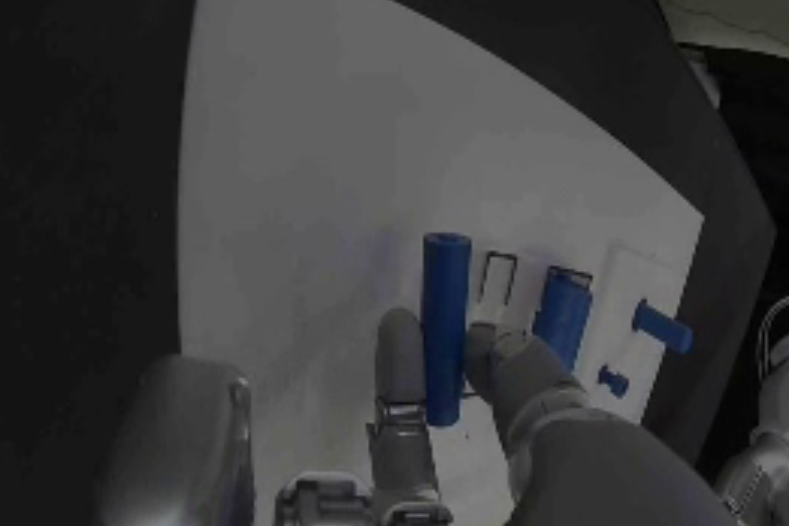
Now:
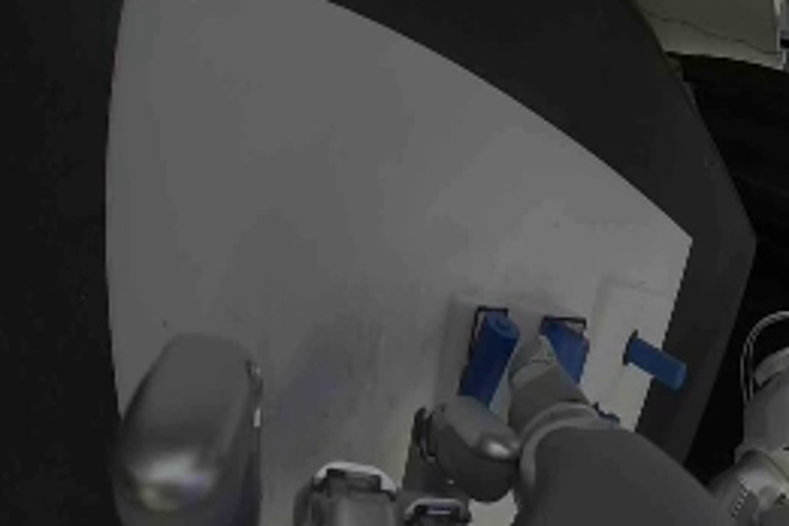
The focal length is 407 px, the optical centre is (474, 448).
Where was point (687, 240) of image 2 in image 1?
[699, 216]
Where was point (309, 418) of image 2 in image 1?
[350, 340]
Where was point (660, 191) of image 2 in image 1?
[671, 169]
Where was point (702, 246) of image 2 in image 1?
[715, 224]
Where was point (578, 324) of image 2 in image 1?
[585, 279]
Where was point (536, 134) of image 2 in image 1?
[550, 110]
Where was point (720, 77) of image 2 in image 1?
[745, 68]
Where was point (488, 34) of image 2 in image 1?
[507, 23]
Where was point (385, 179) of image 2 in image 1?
[419, 142]
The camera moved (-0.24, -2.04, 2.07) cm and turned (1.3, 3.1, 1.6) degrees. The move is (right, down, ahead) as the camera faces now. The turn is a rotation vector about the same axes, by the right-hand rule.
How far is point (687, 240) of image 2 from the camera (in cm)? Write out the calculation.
Same point in image 1: (699, 216)
Lens distortion: too large to triangulate
Depth ≈ 31.5 cm
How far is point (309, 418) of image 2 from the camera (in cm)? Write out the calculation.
Same point in image 1: (350, 340)
Lens distortion: too large to triangulate
Depth ≈ 12.6 cm
